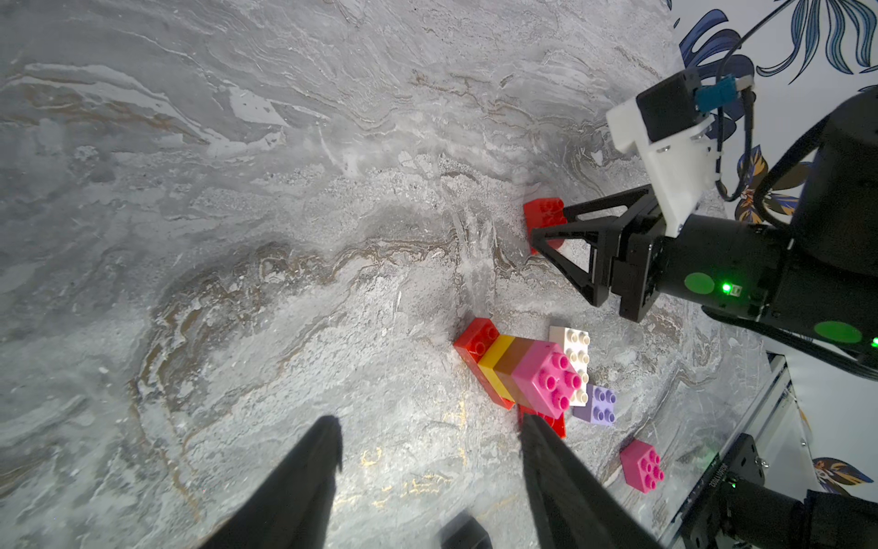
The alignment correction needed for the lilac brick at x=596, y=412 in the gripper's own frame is 6.0 inches right and 6.3 inches down.
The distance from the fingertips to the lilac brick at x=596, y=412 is 10.1 inches.
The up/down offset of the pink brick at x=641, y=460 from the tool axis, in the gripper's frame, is 8.8 inches down.
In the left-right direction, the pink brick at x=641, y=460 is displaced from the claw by 8.4 inches right.
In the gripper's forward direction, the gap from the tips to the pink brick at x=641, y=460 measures 5.1 inches.
